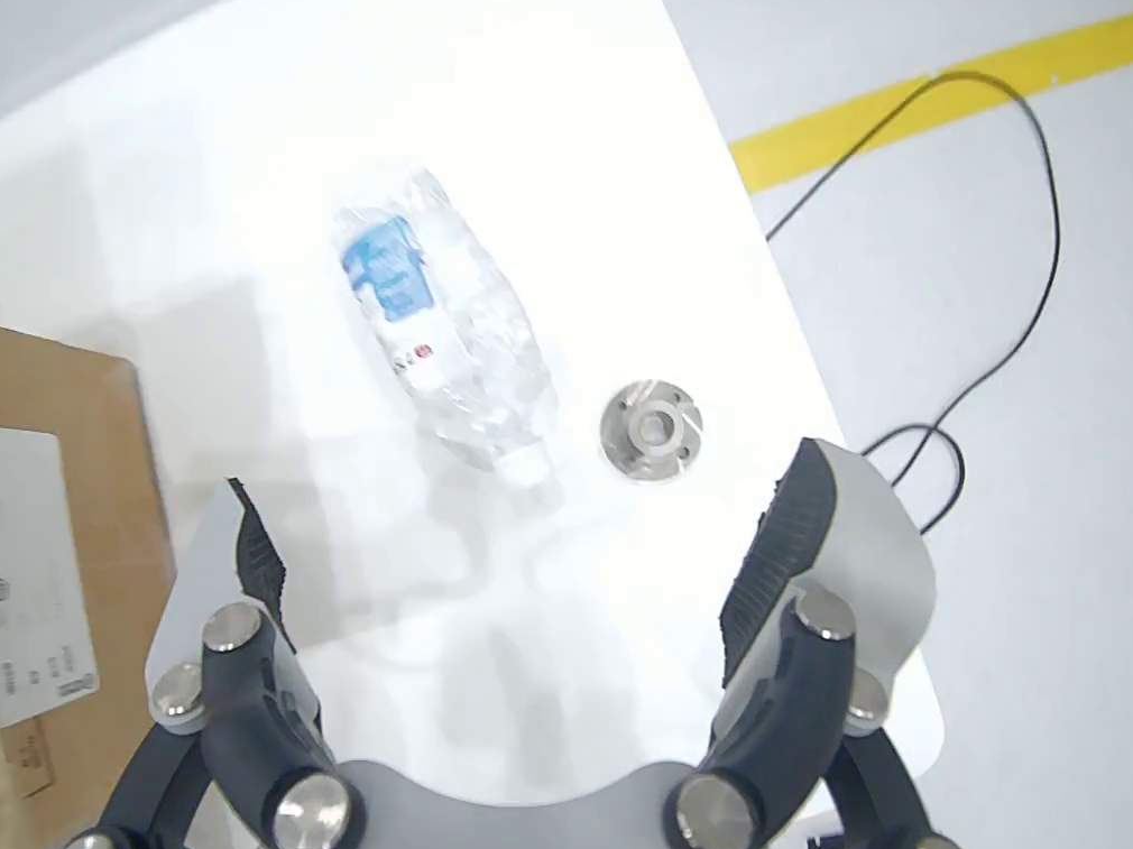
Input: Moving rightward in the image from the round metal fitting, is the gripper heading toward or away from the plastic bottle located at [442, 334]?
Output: away from
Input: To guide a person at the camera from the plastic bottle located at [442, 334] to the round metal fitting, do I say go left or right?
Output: right
